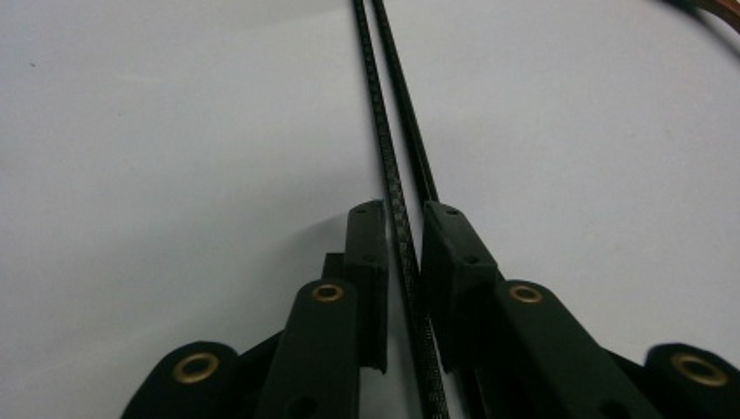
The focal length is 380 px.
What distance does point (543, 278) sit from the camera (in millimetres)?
124

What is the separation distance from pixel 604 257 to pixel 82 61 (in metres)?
0.203

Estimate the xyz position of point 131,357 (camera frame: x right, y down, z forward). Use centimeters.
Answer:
(-6.4, 4.0, 10.1)

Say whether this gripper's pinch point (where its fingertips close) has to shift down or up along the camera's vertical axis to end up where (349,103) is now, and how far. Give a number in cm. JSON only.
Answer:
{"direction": "up", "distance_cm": 4.8}

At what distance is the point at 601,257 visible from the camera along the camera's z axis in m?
0.130

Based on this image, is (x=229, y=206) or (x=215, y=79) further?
(x=215, y=79)

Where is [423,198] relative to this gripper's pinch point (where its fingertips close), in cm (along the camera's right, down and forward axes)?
(0.7, -1.1, 0.4)

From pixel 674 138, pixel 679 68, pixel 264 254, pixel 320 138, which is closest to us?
pixel 264 254

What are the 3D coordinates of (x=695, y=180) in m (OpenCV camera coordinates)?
(0.130, -0.012, 0.150)

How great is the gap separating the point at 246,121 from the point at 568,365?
0.124 m

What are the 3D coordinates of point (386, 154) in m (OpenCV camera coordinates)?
(0.006, -0.020, 0.137)

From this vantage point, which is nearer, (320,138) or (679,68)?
(320,138)

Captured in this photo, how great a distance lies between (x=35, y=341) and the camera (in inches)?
3.96

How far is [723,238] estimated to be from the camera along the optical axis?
139 mm

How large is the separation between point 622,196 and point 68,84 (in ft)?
0.685

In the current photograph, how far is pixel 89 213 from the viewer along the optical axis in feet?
0.383

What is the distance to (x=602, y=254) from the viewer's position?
5.15 inches

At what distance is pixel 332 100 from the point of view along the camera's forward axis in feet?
0.481

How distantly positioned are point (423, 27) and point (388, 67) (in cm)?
3.2

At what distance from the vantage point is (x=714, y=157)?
156 mm

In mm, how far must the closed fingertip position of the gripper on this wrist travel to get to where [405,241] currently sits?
7

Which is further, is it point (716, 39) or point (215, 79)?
point (716, 39)

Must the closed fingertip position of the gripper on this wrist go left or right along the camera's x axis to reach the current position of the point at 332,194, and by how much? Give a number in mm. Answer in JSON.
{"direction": "left", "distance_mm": 22}

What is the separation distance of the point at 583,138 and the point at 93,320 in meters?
0.180

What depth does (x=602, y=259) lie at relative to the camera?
0.130 metres

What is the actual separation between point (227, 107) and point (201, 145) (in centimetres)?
1.9

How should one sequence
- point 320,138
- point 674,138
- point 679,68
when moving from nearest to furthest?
point 320,138 → point 674,138 → point 679,68
